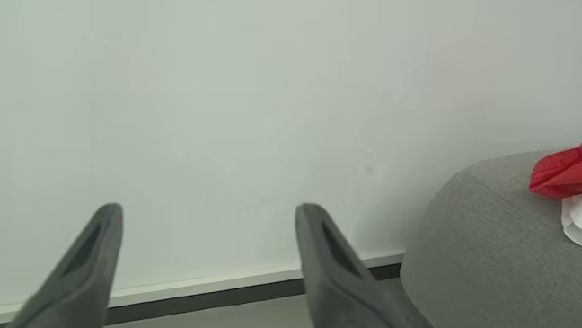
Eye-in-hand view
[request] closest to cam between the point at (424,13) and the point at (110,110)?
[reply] the point at (110,110)
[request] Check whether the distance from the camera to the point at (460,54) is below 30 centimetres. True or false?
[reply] false
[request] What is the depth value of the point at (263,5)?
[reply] 56.6 centimetres
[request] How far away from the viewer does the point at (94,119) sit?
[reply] 52.4 centimetres
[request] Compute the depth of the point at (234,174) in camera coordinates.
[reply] 64.8 centimetres
